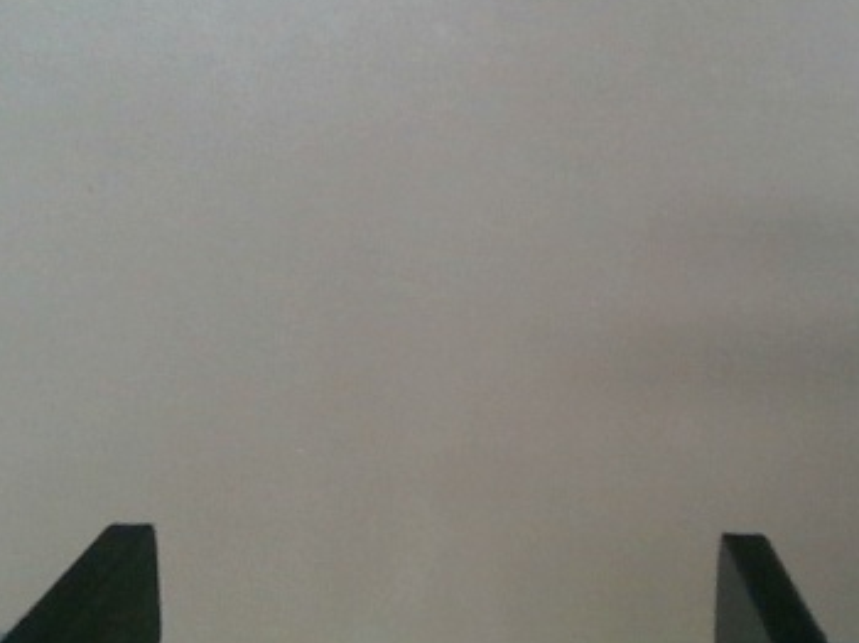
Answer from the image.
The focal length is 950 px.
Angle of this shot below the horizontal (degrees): 74 degrees
